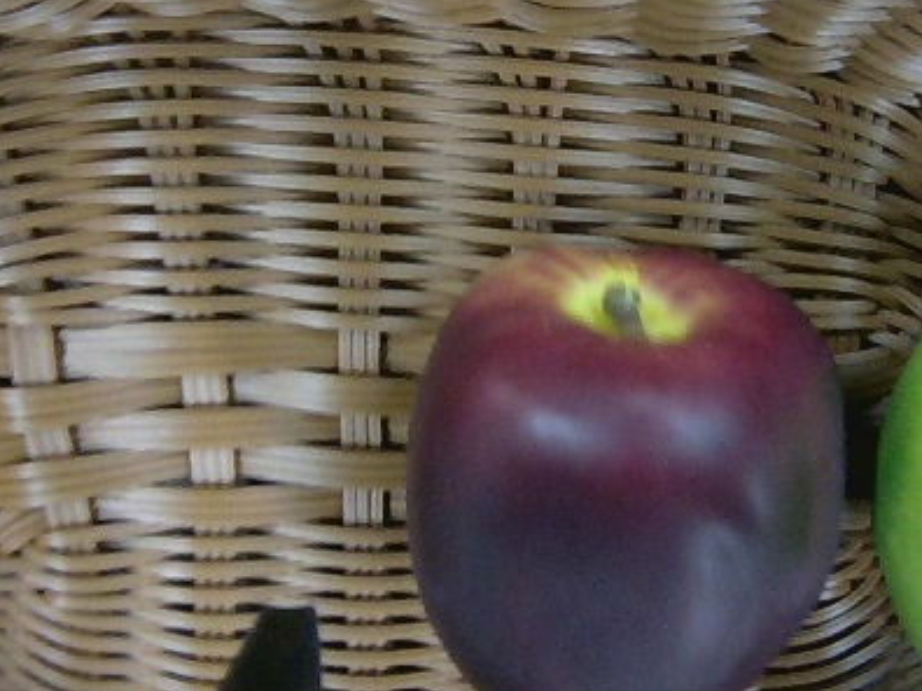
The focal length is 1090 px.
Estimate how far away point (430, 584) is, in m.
0.18
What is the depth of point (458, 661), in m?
0.18
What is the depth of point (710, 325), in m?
0.18
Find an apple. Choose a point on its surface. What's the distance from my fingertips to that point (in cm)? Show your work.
Where the fingertips would meet: pixel (640, 626), depth ≈ 16.0 cm
Apple: pixel (626, 491), depth ≈ 16.4 cm
Ahead = object depth − fingertip depth = 16.4 − 16.0 = 0.4 cm
Right of the fingertips ≈ -0.2 cm
Down from the fingertips ≈ -1.9 cm
Total distance = √(ahead² + right² + down²) = √(0.4² + (-0.2)² + (-1.9)²) = 2.0 cm
